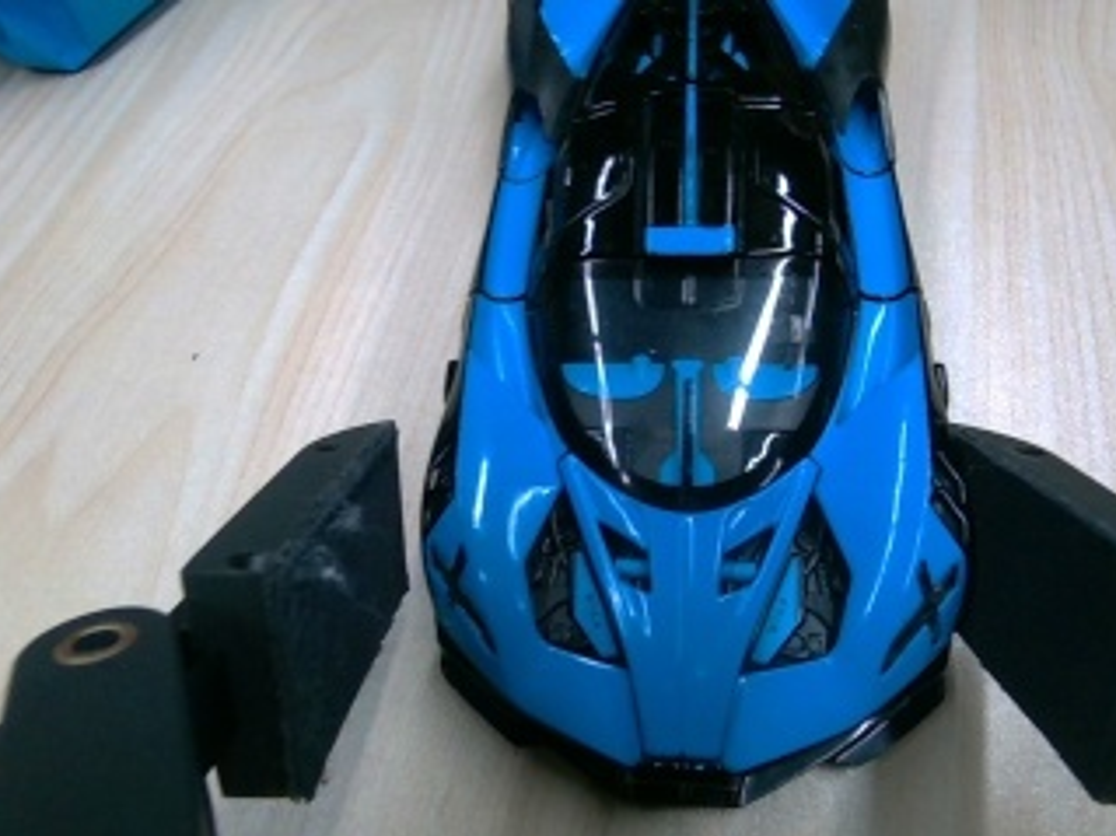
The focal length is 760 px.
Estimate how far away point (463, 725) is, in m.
0.106
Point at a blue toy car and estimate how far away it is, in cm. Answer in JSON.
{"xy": [694, 494], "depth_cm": 8.2}
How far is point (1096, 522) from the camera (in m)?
0.068
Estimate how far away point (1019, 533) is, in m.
0.076
